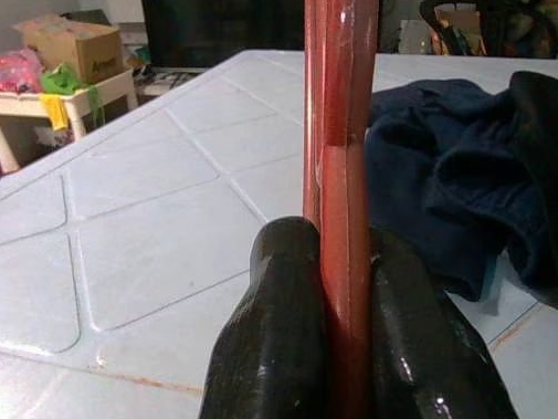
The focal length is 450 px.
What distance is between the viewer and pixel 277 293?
0.065 meters

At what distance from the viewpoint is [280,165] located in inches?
14.89

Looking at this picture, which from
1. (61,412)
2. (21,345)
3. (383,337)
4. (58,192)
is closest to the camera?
(383,337)

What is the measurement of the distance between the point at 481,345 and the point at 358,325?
0.017m

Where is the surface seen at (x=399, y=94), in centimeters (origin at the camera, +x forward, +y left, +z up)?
(47.9, -13.0, 12.4)

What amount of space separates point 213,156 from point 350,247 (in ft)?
1.113

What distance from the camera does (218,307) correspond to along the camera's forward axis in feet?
0.741

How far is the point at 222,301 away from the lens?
23.0 centimetres

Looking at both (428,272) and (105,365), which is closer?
(428,272)

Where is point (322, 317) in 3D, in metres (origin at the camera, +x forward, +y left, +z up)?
(0.064, -0.006, -0.015)

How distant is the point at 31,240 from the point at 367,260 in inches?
10.73

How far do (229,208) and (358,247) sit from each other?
0.819 feet

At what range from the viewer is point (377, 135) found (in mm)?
319

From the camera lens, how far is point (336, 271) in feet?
0.230

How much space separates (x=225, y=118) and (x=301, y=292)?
17.52 inches

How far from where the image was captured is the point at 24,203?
0.330 m

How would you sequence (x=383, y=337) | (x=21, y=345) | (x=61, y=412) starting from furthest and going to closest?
(x=21, y=345), (x=61, y=412), (x=383, y=337)

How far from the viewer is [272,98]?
562 mm

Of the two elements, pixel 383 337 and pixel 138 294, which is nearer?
pixel 383 337

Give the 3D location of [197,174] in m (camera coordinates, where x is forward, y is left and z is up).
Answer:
(0.367, 0.065, 0.028)

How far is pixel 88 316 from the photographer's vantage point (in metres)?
0.223

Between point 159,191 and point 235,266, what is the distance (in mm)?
118

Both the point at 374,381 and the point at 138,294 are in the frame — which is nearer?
the point at 374,381
